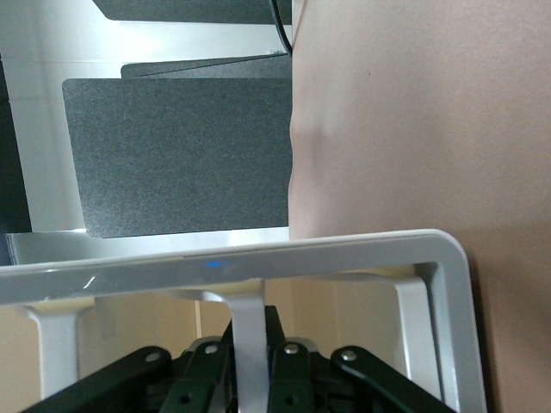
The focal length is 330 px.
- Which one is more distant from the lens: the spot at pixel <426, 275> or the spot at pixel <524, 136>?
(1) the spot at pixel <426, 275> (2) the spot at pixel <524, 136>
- 1
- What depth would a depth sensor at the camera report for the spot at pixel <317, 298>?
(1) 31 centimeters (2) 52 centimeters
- 1
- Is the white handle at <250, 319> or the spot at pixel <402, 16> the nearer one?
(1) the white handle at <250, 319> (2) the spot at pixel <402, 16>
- 1
